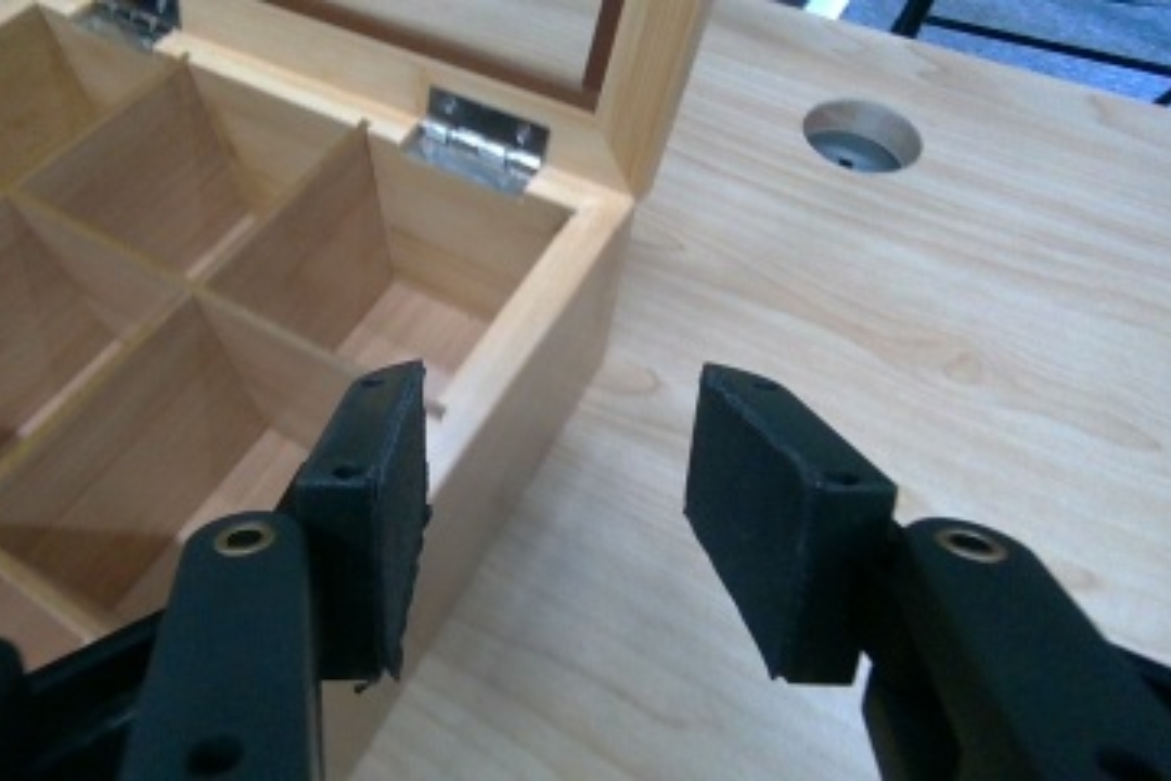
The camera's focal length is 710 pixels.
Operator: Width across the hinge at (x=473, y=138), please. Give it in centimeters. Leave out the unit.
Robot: 2.1
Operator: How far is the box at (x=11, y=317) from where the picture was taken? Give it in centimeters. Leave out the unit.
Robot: 20.5
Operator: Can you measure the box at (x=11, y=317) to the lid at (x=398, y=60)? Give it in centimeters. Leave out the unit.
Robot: 13.5
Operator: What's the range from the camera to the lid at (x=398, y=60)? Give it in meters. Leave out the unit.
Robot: 0.199
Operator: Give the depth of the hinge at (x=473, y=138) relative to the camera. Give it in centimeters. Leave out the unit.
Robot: 19.6
